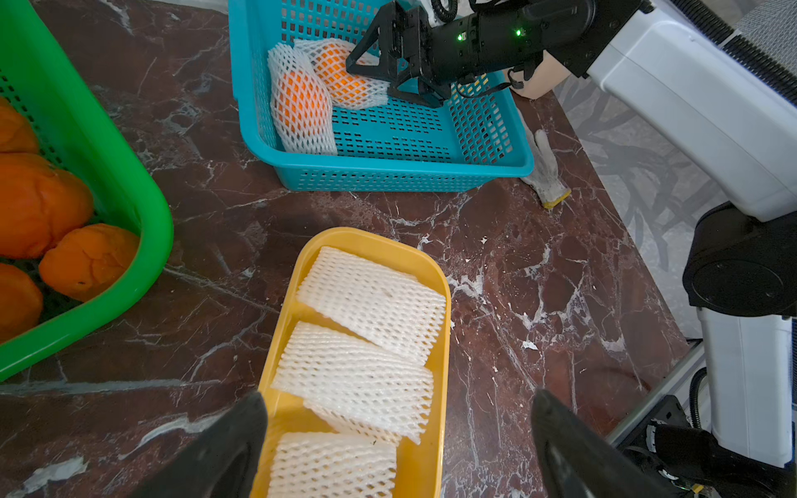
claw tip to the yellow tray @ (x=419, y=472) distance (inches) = 8
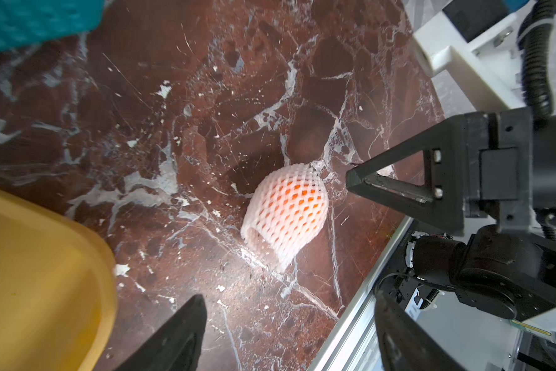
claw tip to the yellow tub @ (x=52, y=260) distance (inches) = 7
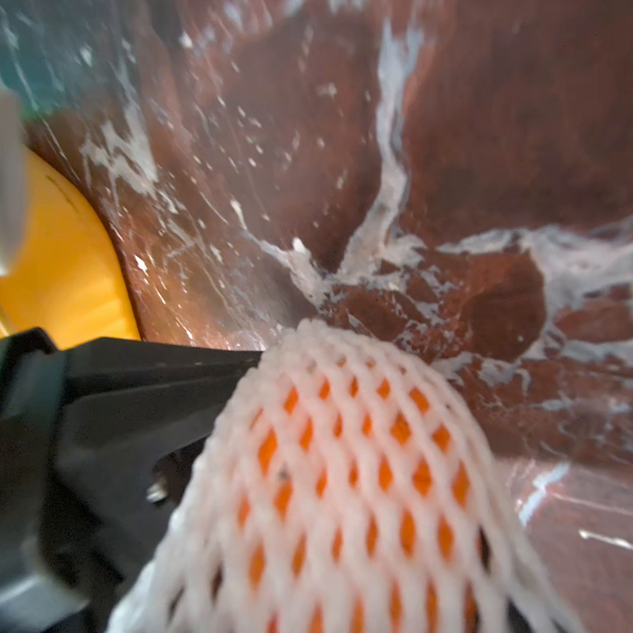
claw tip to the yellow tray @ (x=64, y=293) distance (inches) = 7
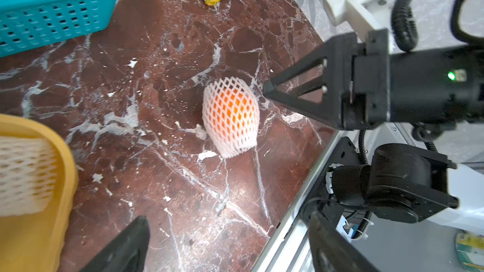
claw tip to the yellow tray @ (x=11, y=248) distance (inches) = 9
